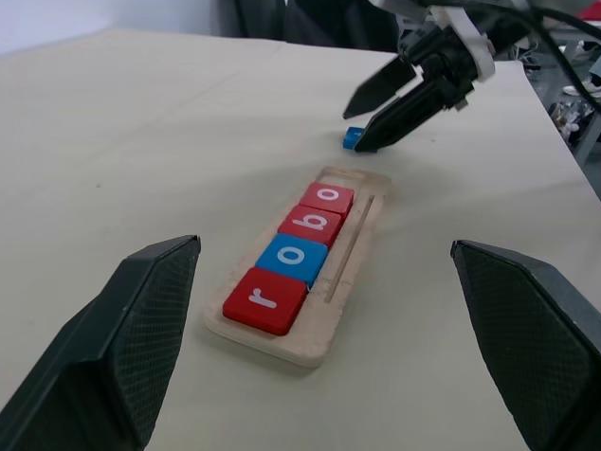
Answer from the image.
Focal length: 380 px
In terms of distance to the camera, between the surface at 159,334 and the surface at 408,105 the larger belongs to the surface at 408,105.
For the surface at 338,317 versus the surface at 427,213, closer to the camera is the surface at 338,317.
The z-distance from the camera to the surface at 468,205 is 27.5 cm.
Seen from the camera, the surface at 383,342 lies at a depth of 17.7 cm.
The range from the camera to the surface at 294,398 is 15.4 cm.
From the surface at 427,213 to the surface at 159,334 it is 22.8 cm.
